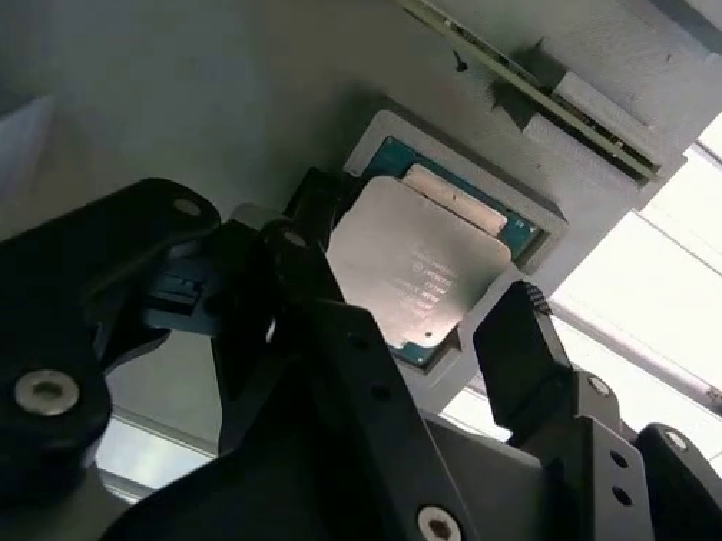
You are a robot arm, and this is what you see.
The camera's distance to the spot at (704, 125) comes out to 13.9 cm.
The spot at (311, 39) lies at roughly 13.0 cm from the camera.
The distance from the camera to the spot at (496, 268) is 14.5 cm.
The picture puts the spot at (416, 106) at a depth of 13.8 cm.
For the spot at (476, 468) versus the spot at (542, 181), the deeper object is the spot at (542, 181).
